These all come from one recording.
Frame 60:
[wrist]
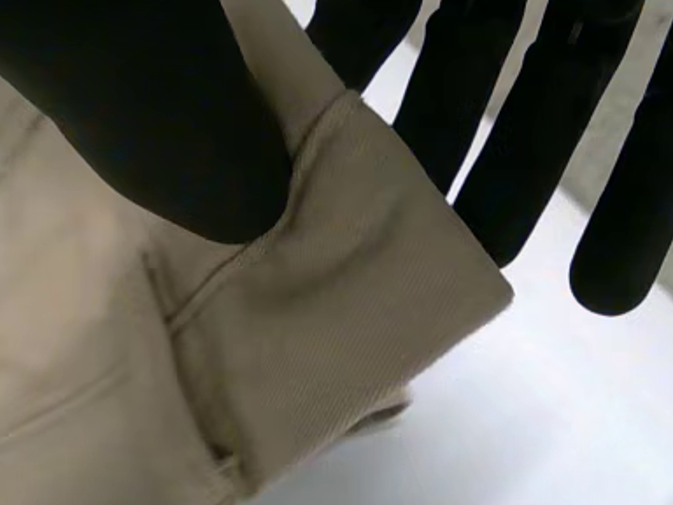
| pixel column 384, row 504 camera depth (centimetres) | 24.7 |
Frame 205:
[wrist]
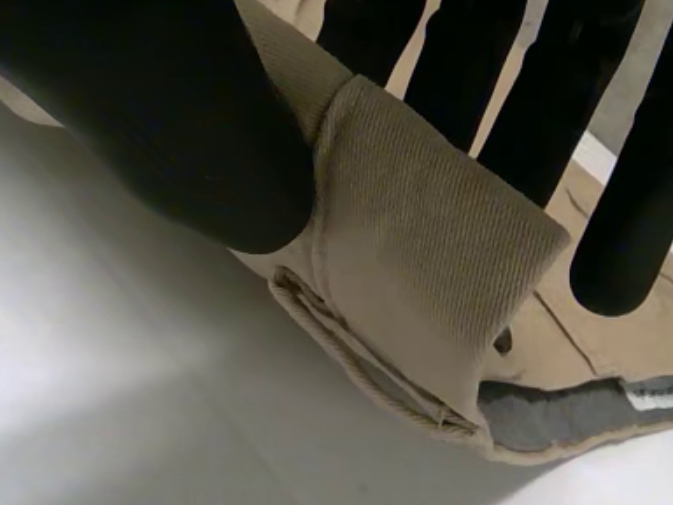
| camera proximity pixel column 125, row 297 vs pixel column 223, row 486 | pixel column 223, row 486 |
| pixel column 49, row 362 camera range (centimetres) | 18.4 |
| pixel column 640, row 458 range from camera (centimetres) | 28.1 |
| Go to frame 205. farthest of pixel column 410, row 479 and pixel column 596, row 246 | pixel column 410, row 479 |
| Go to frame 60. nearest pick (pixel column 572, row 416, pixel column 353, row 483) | pixel column 353, row 483 |
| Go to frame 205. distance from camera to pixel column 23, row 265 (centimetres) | 20.4 |
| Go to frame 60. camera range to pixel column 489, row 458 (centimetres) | 28.9 |
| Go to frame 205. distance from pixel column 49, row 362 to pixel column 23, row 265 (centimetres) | 3.5 |
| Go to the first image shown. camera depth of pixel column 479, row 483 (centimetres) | 27.6 |
